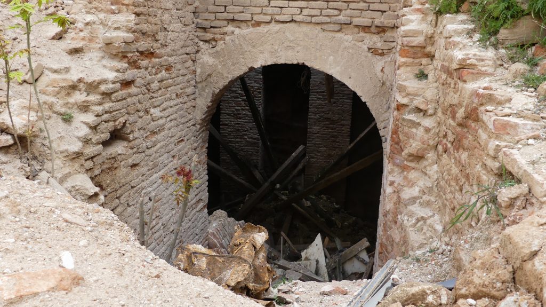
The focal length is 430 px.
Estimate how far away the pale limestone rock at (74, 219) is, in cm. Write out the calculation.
Endpoints: (61, 216), (87, 223)
Actual size ≈ 14.1 cm
Apparent size = √((87 − 61)² + (223 − 216)²) = 27 px
Distance from the camera = focal length × actual size / apparent size = 430 × 14.1 / 27 = 224.6 cm
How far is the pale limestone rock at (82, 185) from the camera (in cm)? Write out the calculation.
Endpoints: (67, 177), (88, 200)
Actual size ≈ 20.8 cm
Apparent size = √((88 − 67)² + (200 − 177)²) = 31 px
Distance from the camera = focal length × actual size / apparent size = 430 × 20.8 / 31 = 288.5 cm
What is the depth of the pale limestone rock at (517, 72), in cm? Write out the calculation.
Endpoints: (504, 77), (527, 65)
Actual size ≈ 15.4 cm
Apparent size = √((527 − 504)² + (77 − 65)²) = 26 px
Distance from the camera = focal length × actual size / apparent size = 430 × 15.4 / 26 = 254.7 cm
